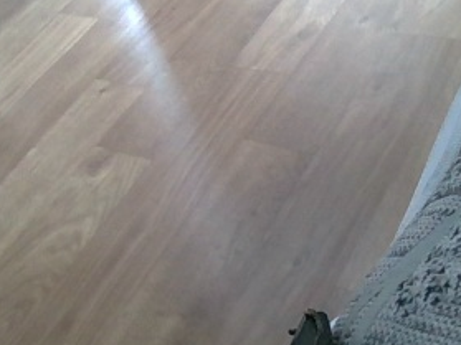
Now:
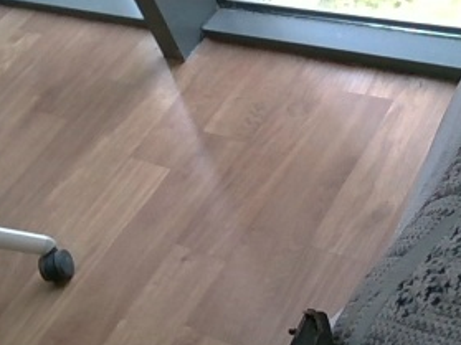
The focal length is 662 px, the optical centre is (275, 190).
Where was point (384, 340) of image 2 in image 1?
on the gripper
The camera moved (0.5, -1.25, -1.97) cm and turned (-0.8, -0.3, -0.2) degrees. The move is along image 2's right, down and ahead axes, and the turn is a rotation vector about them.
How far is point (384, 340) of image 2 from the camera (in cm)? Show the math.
Match in image 1: it moves with the camera, so can't triangulate
Depth by eye ≈ 8.8 cm
